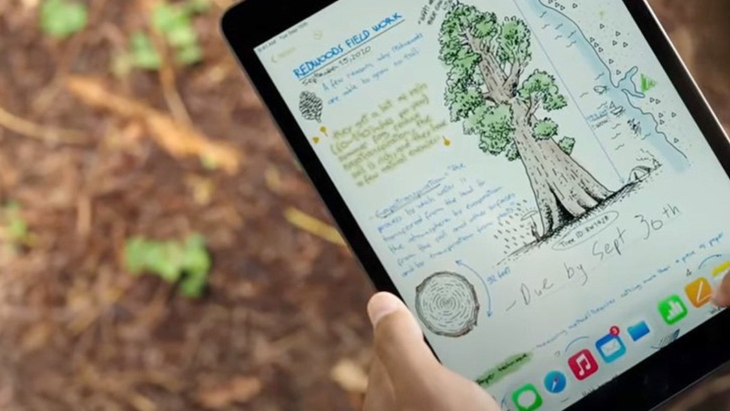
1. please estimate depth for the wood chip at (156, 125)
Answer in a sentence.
The wood chip at (156, 125) lies at roughly 1.143 metres from the camera.
